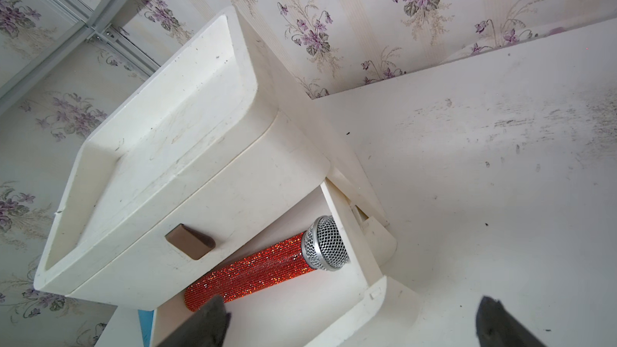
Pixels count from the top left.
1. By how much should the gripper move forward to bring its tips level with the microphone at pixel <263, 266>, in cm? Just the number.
13.8
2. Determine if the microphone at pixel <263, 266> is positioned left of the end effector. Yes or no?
Yes
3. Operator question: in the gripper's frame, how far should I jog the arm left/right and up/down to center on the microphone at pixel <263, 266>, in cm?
9.2 left, then 12.6 down
